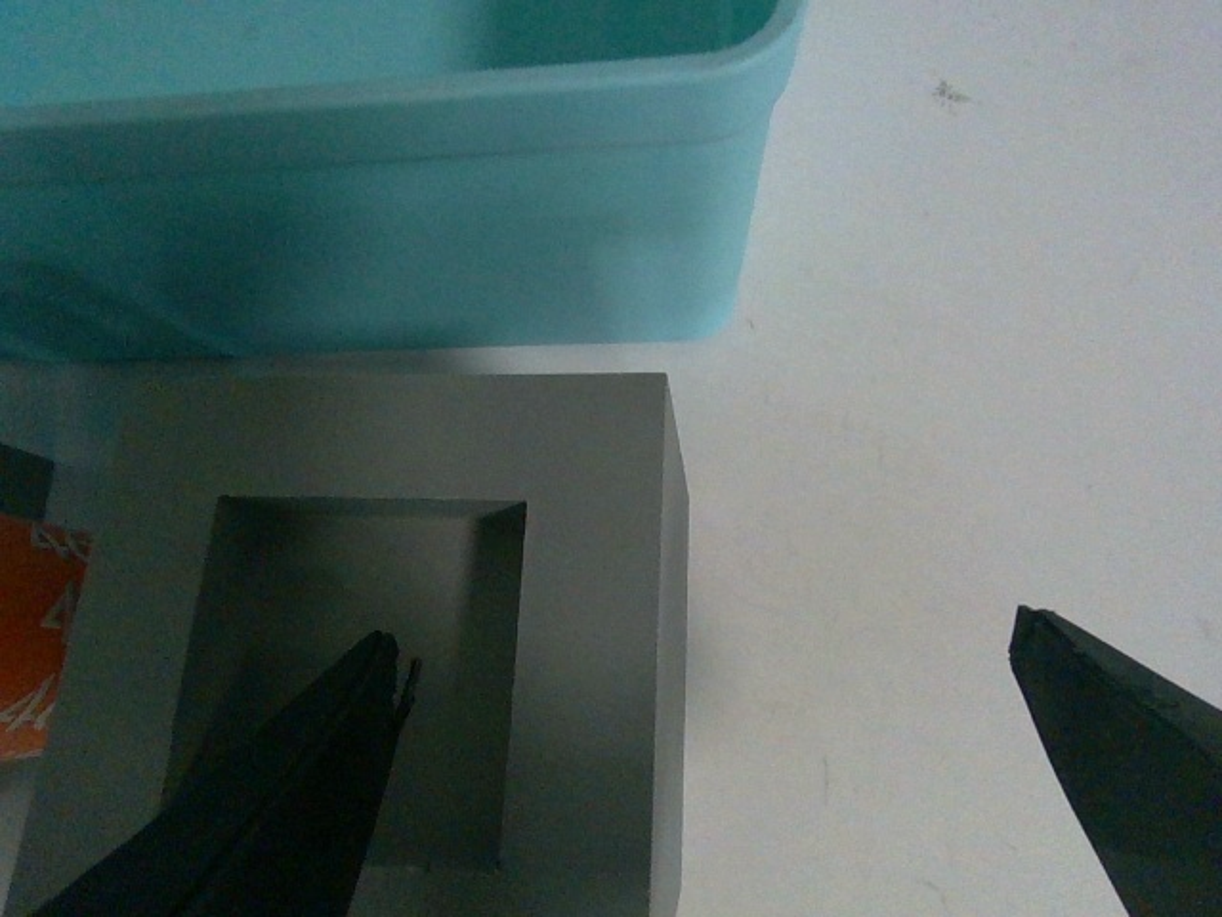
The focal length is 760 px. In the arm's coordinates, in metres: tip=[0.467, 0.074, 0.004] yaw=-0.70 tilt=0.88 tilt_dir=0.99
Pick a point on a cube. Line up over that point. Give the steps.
Cube: pixel (594, 575)
Where the gripper would land: (673, 642)
Offset right in the image ≈ -0.011 m
Offset up in the image ≈ 0.010 m
Image right, in the arm's axes = (cos(yaw), sin(yaw)) = (cos(-0.70), sin(-0.70)) = (0.765, -0.644)
Image up, in the arm's axes = (-sin(yaw), cos(yaw)) = (0.644, 0.765)
Move = offset right · image right + offset up · image up = -0.011 · (0.765, -0.644) + 0.010 · (0.644, 0.765) = (-0.002, 0.015) m
New position = tip + move = (0.467, 0.074) + (-0.002, 0.015) = (0.465, 0.089) m
Length of the move = √((-0.002)² + 0.015²) = 0.015 m
Lined up already (within 0.02 m)? 0.015 < 0.02, so yes
